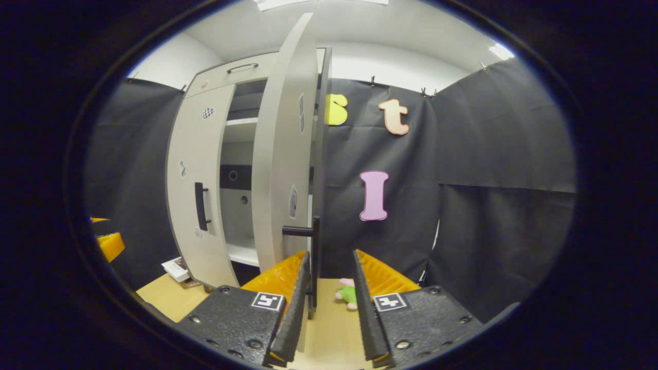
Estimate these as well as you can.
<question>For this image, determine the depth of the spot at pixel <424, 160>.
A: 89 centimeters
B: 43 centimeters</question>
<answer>A: 89 centimeters</answer>
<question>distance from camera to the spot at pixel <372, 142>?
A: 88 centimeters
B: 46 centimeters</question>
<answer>A: 88 centimeters</answer>
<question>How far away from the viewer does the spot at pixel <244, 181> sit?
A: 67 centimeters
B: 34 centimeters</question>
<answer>A: 67 centimeters</answer>
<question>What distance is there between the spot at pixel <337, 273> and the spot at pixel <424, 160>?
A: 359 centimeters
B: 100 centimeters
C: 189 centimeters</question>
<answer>B: 100 centimeters</answer>
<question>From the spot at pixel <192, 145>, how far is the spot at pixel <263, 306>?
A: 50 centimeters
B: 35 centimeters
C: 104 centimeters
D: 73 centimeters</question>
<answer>A: 50 centimeters</answer>
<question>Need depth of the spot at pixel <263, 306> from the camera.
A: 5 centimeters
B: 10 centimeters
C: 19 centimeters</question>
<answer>A: 5 centimeters</answer>
